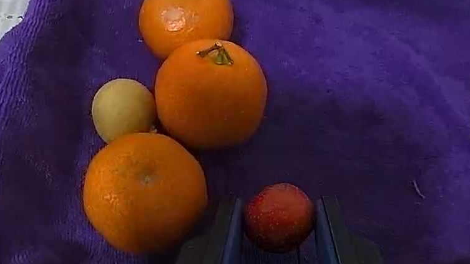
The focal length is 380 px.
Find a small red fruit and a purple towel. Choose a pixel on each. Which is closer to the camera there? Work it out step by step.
Small red fruit: pixel (278, 220), depth ≈ 11.1 cm
Purple towel: pixel (372, 55), depth ≈ 22.4 cm
Depths: 11.1 < 22.4
Closer to the camera: small red fruit
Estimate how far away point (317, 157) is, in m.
0.17
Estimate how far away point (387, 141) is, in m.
0.19
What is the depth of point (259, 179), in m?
0.15
